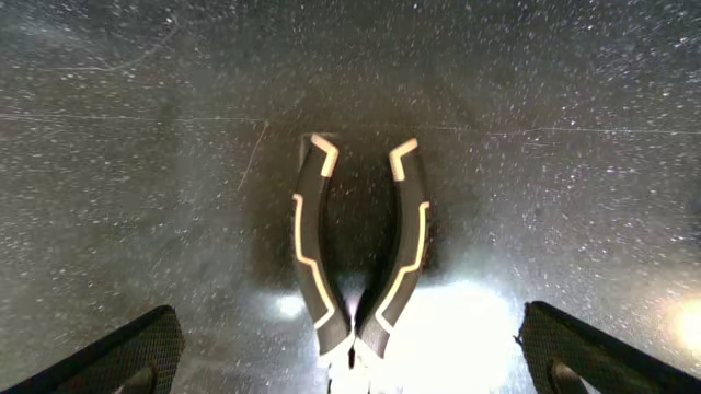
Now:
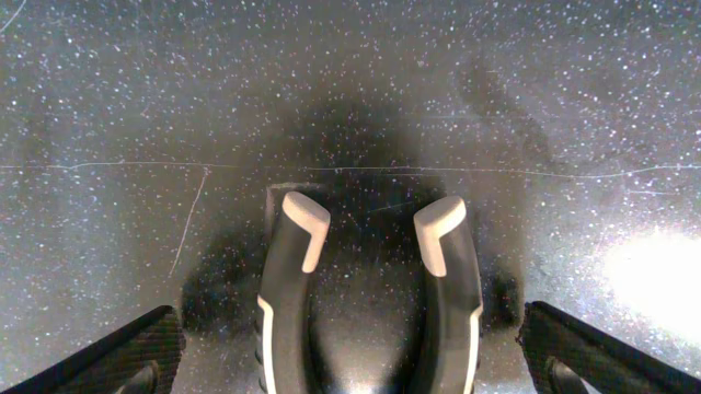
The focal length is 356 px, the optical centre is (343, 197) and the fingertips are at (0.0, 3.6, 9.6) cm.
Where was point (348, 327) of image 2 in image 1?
[348, 227]
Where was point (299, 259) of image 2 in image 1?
[319, 169]
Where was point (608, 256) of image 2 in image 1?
[514, 184]
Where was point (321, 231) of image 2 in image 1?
[333, 152]
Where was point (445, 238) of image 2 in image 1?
[403, 157]
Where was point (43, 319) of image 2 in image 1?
[159, 215]
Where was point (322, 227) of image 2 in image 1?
[334, 150]
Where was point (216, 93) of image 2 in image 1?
[275, 79]
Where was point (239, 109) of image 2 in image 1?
[288, 89]
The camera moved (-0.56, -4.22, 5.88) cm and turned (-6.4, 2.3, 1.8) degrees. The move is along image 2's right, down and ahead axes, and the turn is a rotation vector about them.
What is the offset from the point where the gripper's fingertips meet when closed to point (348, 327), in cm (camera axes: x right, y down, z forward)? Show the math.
Match in image 1: (348, 227)
Lens distortion: small
With the camera's turn undone = (348, 227) rotated by (6.4, -2.3, -1.8) degrees = (334, 187)
Disparity in y = 187 − 327 = -140 px
Pixels from centre = 187 − 197 = -10 px
Depth = (focal length × move down − pixels from centre × move ahead) / disparity = (356 × (-4.22) − (-10) × 5.88) / (-140) = (-1502.32 − (-58.8)) / (-140) = -1443.52 / (-140) = 10.3 cm
Right of the camera = (x − centre x) × depth / focal length = (348 − 343) × 10.3 / 356 = 0.1 cm
Down from the camera = (y − centre y) × depth / focal length = (327 − 197) × 10.3 / 356 = 3.8 cm
From the fingertips = (right, down, depth) − fingertips = (0.1, 3.8, 10.3) − (0.0, 3.6, 9.6) = (0.1, 0.2, 0.7) cm
Would closing now pinch that exact spot? yes
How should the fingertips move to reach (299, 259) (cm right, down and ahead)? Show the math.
Match in image 1: (319, 169)
Lens distortion: small
With the camera's turn undone = (319, 169) rotated by (6.4, -2.3, -1.8) degrees = (303, 129)
Disparity in y = 129 − 259 = -130 px
Pixels from centre = 129 − 197 = -68 px
Depth = (focal length × move down − pixels from centre × move ahead) / disparity = (356 × (-4.22) − (-68) × 5.88) / (-130) = (-1502.32 − (-399.84)) / (-130) = -1102.48 / (-130) = 8.5 cm
Right of the camera = (x − centre x) × depth / focal length = (299 − 343) × 8.5 / 356 = -1.1 cm
Down from the camera = (y − centre y) × depth / focal length = (259 − 197) × 8.5 / 356 = 1.5 cm
From the fingertips = (right, down, depth) − fingertips = (-1.1, 1.5, 8.5) − (0.0, 3.6, 9.6) = (-1.1, -2.1, -1.1) cm
Would closing now pinch that exact spot? no
